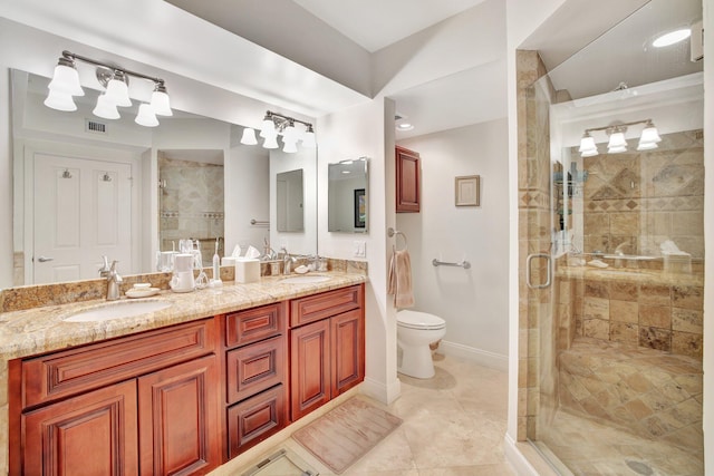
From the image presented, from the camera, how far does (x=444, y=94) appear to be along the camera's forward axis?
2.24 metres

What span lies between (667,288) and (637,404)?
590 mm

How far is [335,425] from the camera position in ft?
6.50

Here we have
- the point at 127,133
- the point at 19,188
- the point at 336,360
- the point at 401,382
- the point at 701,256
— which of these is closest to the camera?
the point at 701,256

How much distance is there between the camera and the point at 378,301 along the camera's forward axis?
2.31 metres

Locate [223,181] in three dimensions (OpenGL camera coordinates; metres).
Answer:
(-0.94, 0.40, -2.16)

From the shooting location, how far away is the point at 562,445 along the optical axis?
5.05 feet

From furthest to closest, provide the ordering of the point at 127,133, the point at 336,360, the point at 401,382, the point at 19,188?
1. the point at 401,382
2. the point at 336,360
3. the point at 127,133
4. the point at 19,188

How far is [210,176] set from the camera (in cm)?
206

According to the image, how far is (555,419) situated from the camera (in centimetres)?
163

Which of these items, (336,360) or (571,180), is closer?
(571,180)

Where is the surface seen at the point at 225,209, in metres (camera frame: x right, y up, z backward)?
(-0.93, 0.21, -2.17)

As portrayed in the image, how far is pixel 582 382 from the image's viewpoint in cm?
168

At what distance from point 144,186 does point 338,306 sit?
1.41 m

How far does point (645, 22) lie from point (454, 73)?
886 millimetres

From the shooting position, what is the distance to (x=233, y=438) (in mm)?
1557

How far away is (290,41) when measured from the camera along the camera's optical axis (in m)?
1.78

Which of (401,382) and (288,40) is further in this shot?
(401,382)

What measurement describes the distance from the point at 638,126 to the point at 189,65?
2.49 meters

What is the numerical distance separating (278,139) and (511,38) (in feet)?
5.66

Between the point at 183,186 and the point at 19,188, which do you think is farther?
the point at 183,186

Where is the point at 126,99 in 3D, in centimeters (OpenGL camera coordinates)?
(-125, 75, -166)

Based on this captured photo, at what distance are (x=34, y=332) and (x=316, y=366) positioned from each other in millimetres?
1362
